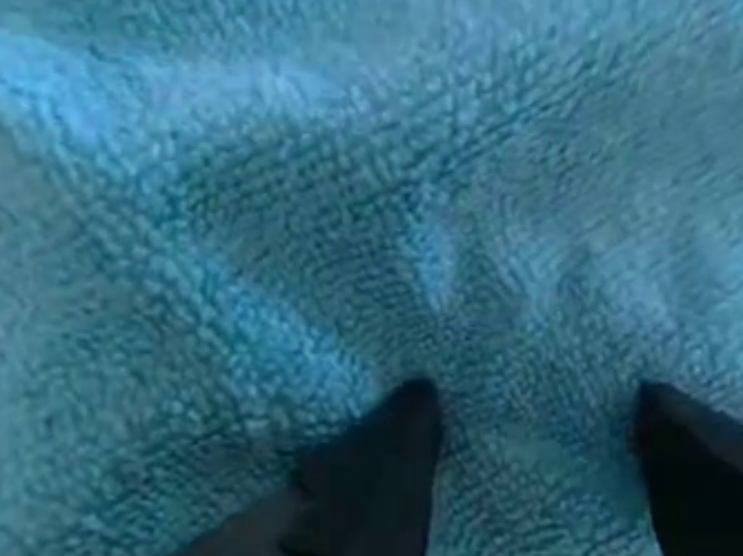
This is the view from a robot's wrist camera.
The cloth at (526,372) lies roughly 0.9 cm from the fingertips.
